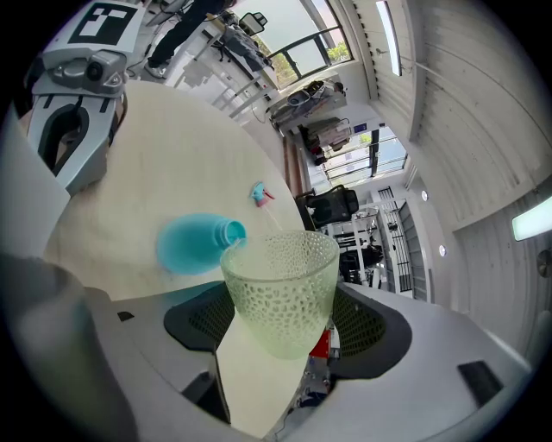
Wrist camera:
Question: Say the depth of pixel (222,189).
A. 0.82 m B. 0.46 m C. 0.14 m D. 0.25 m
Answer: D.

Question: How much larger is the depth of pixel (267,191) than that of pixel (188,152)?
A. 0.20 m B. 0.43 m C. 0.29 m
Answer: A.

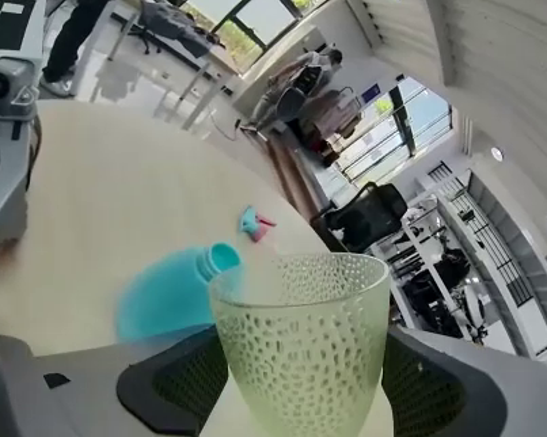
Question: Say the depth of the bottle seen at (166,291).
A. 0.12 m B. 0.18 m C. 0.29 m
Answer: A.

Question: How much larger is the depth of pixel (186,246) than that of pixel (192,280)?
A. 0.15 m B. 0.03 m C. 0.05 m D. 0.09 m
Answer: A.

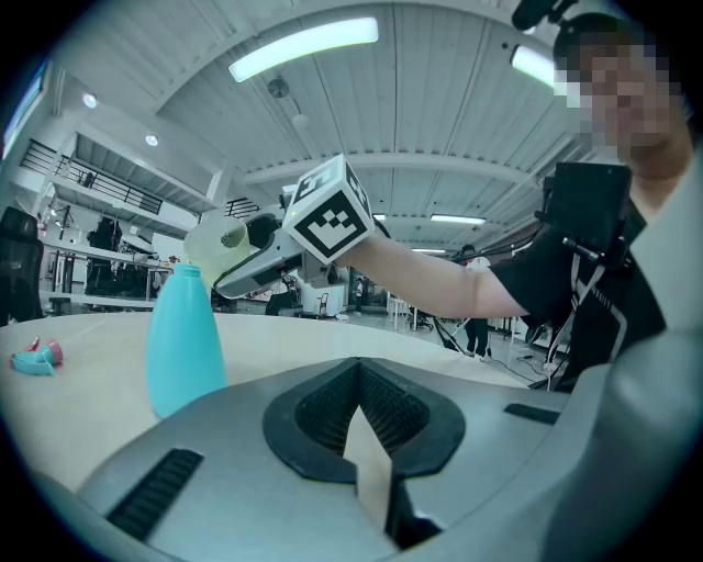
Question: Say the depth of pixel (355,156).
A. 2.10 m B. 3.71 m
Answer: A.

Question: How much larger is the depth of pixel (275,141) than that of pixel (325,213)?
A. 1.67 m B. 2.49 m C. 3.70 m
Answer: A.

